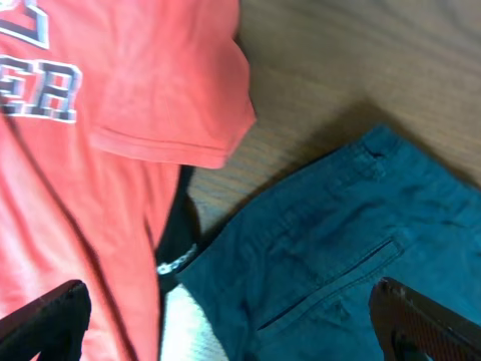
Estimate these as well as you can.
Figure out the distance from the fingertips to the blue garment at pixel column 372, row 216. Use mm. Answer in JSON.

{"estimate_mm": 204}

Does the T-shirt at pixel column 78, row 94 appear on the left or right relative to the tool tip? Answer in JSON.

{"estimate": "left"}

If I want the jaws centered on the T-shirt vertically in the wrist view, how far up or down do I go? Use mm. Answer in JSON. Count down as positive.

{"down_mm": -17}

How deep is the T-shirt relative to the fingertips, in the gripper's pointing direction? Use mm. Answer in JSON.

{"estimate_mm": 206}

